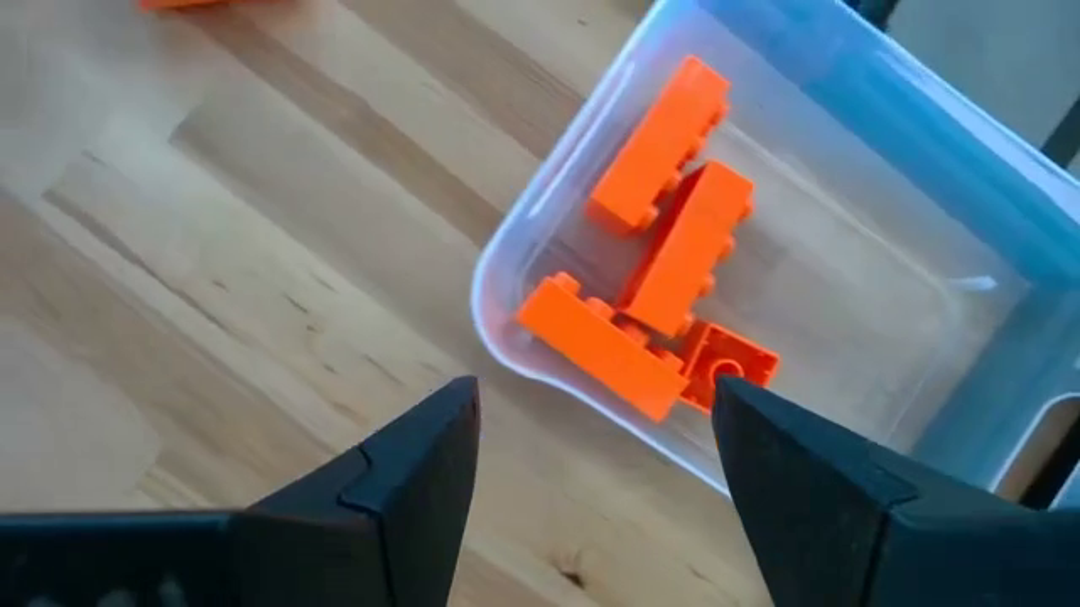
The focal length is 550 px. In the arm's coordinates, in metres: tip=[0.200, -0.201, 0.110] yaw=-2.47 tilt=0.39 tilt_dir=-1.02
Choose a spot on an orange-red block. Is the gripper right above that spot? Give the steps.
Orange-red block: pixel (601, 344)
Going straight down, the gripper lands at: (567, 364)
Error right in the image: about 0.013 m
Error up in the image: about 0.006 m
Image right, in the arm's axes = (cos(yaw), sin(yaw)) = (cos(-2.47), sin(-2.47)) = (-0.783, -0.622)
Image up, in the arm's axes = (-sin(yaw), cos(yaw)) = (0.622, -0.783)
Move = error right * image right + error up * image up = 0.013 * (-0.783, -0.622) + 0.006 * (0.622, -0.783) = (-0.006, -0.013) m
New position = tip + move = (0.200, -0.201) + (-0.006, -0.013) = (0.194, -0.214) m
Distance to move = sqrt((-0.006)^2 + (-0.013)^2) = 0.014 m
Lined up (within 0.02 m)? 0.014 < 0.02, so yes
